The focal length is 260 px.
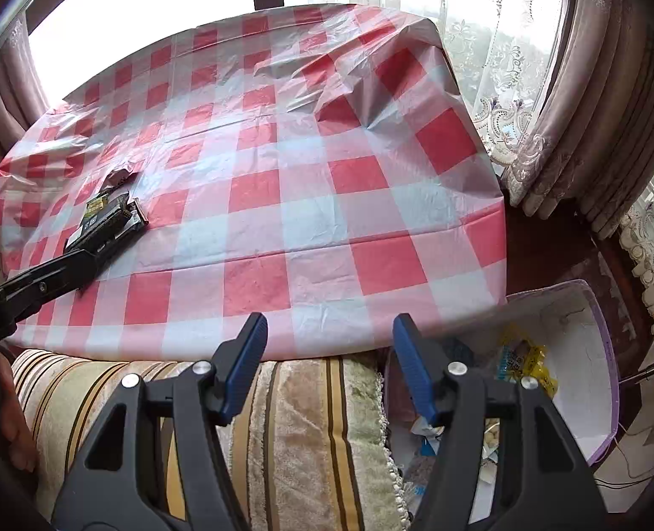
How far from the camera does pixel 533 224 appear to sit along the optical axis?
100.3 cm

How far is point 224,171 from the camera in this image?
0.281 meters

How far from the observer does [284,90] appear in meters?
0.350

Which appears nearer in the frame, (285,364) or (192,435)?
(192,435)

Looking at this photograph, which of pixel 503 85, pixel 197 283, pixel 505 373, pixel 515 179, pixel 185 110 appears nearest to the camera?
pixel 197 283

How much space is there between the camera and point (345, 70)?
11.22 inches

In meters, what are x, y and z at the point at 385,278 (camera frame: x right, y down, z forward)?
(0.047, 0.010, 0.207)

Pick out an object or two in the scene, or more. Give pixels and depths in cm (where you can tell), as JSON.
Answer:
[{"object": "yellow snack bag", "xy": [524, 361], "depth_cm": 27.0}, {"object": "striped cushioned seat", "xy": [285, 431], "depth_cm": 11.7}, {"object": "white bin", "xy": [598, 367]}, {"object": "black packs", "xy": [109, 228], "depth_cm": 21.8}]

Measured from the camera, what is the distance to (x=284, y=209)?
0.808 ft

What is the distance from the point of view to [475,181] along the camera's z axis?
8.69 inches

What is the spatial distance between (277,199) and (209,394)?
0.213 metres

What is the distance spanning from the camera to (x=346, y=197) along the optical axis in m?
0.251

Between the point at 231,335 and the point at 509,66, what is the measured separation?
1033 mm

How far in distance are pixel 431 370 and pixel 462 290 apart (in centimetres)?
14.7

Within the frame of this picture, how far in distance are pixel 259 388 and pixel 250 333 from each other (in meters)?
0.062

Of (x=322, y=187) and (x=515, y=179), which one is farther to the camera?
(x=515, y=179)

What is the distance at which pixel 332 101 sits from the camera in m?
0.304

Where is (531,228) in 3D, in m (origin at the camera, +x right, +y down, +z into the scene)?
(1.014, -0.169, 0.993)
